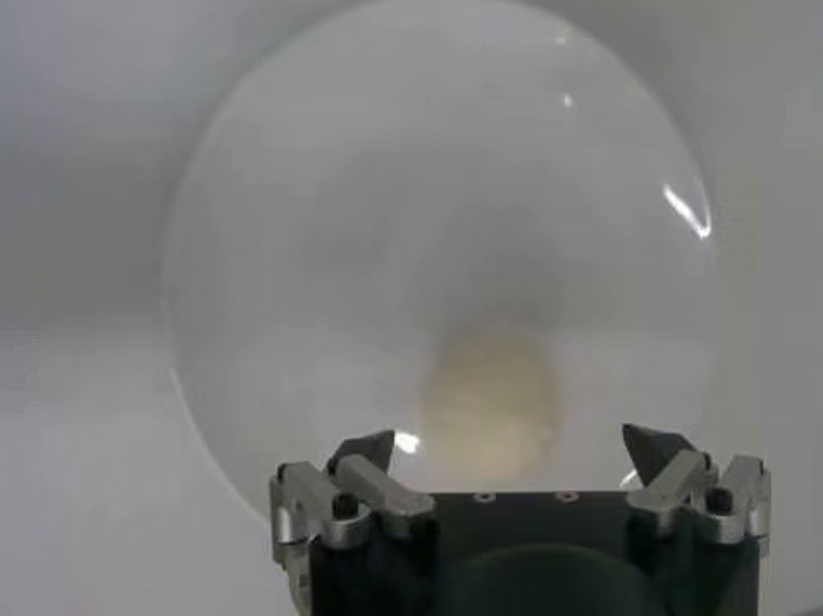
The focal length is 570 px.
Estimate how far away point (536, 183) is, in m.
0.331
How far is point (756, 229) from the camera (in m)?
0.397
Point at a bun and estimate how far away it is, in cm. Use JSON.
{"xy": [489, 401], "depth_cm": 33.1}
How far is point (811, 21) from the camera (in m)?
0.403
